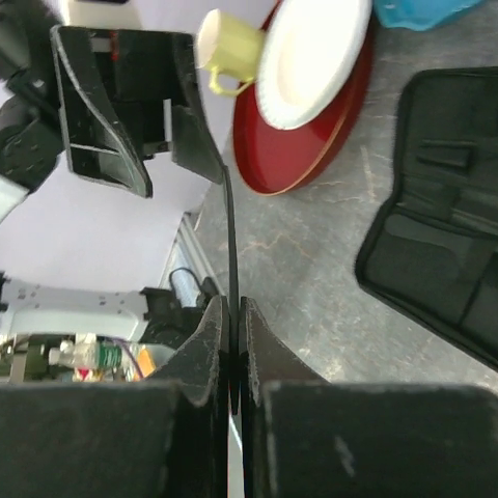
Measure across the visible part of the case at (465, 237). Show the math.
Real span ≈ 22.0 cm
Endpoints: (465, 68), (465, 351)
Apparent span = 351 − 68 = 283 px
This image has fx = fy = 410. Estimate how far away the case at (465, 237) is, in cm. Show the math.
Distance = focal length × real span ÷ apparent span = 410 × 22.0 ÷ 283 = 31.9 cm
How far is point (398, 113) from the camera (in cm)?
37.3
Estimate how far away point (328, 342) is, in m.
0.476
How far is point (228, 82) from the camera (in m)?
0.689
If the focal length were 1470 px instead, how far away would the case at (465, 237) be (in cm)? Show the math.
Distance = focal length × real span ÷ apparent span = 1470 × 22.0 ÷ 283 = 114.3 cm
